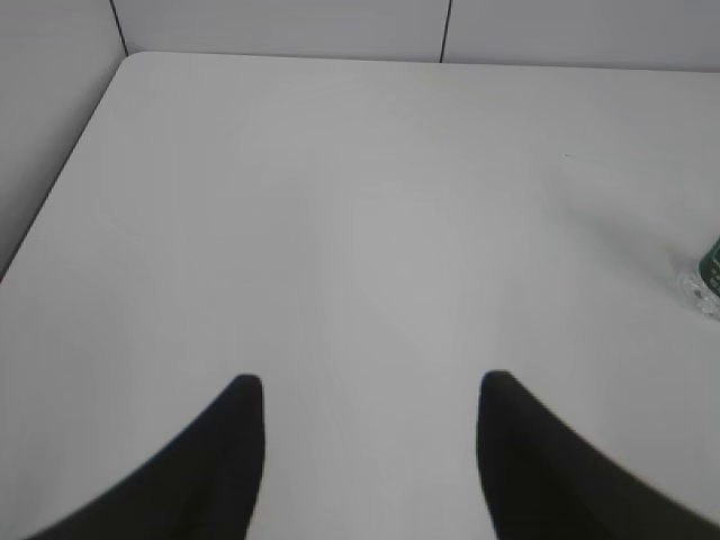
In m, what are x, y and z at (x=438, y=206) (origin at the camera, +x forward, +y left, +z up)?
(0.527, -0.074, 0.043)

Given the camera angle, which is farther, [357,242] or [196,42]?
[196,42]

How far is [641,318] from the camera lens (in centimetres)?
44.4

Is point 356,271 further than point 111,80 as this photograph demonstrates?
No

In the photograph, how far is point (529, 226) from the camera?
51.0 centimetres

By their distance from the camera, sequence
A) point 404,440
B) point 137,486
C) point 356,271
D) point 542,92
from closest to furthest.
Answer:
point 137,486
point 404,440
point 356,271
point 542,92

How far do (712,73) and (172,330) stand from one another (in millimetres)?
688

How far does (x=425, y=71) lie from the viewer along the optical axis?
2.243 feet

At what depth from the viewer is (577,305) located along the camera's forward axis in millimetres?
451

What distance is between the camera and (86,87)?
2.046ft

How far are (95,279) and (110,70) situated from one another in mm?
327

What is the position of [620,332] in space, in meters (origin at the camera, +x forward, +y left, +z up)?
(0.435, -0.203, -0.063)

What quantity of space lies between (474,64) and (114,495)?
705 mm

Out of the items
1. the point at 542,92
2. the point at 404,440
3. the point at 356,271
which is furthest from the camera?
the point at 542,92

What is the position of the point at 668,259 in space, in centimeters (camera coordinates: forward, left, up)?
(48.5, -26.8, -0.7)

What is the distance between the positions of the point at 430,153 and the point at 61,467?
42.1 centimetres

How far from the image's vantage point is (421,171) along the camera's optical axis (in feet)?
1.839

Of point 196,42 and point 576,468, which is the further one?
point 196,42

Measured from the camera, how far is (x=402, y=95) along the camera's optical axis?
0.648 m

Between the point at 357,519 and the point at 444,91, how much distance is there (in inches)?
18.96

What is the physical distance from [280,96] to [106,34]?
0.221m

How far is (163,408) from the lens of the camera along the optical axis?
1.279ft

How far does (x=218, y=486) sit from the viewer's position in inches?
3.37
